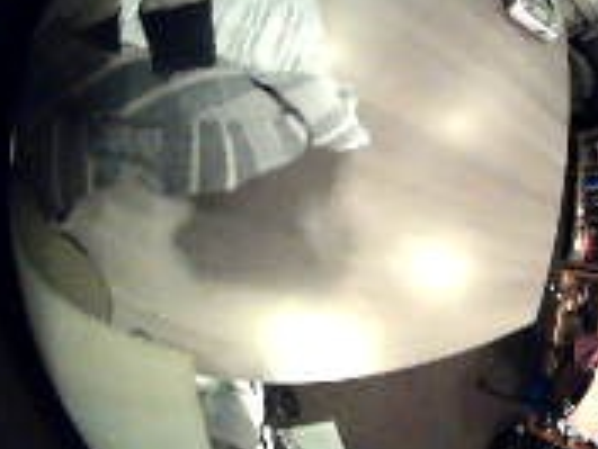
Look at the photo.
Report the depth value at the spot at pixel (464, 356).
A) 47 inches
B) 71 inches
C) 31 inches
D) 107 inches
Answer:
A
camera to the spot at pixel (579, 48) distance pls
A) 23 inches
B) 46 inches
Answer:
A
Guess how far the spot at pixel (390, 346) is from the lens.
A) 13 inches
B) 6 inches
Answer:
A
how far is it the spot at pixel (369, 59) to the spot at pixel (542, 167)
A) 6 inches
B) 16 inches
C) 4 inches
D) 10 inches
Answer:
B
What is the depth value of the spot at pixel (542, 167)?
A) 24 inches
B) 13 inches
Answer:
B
